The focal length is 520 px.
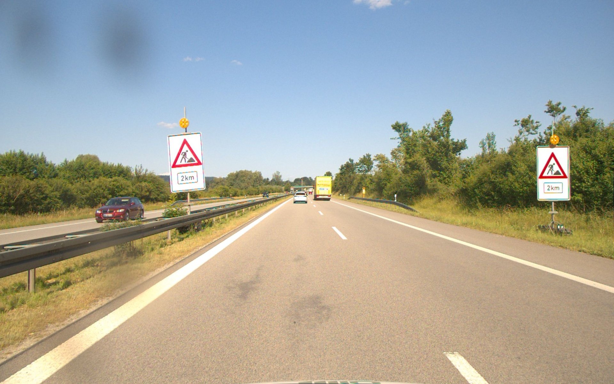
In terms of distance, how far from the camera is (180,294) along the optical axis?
7.48m

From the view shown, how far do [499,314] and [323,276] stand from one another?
3.41 meters

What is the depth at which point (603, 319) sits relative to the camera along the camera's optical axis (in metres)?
6.20

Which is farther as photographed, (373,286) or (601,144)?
(601,144)

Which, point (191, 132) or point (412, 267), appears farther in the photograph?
point (191, 132)

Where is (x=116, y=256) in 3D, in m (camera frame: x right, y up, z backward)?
(-4.40, -1.45, -11.58)

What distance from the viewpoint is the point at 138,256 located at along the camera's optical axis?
11.3 m

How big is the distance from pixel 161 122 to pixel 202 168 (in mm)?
2157

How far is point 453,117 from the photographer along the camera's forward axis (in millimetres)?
48753

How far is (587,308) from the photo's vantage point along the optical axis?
22.4ft

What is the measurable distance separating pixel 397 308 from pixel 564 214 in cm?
1872

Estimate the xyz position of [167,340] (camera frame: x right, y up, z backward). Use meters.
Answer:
(-1.47, -1.47, -5.24)

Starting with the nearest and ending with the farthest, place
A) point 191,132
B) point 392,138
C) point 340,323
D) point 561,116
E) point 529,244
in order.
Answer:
point 340,323
point 529,244
point 191,132
point 561,116
point 392,138

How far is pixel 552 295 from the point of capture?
25.0 ft

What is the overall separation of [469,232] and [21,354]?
1744cm

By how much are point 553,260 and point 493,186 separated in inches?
856

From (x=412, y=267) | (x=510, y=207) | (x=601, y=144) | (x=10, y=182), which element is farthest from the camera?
(x=10, y=182)

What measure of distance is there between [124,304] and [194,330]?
67.0 inches

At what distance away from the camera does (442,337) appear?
214 inches

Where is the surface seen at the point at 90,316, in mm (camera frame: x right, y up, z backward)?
(-2632, -1440, -6118)

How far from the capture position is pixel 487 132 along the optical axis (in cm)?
4700

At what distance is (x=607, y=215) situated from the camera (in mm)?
20148

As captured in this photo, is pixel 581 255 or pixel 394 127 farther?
pixel 394 127
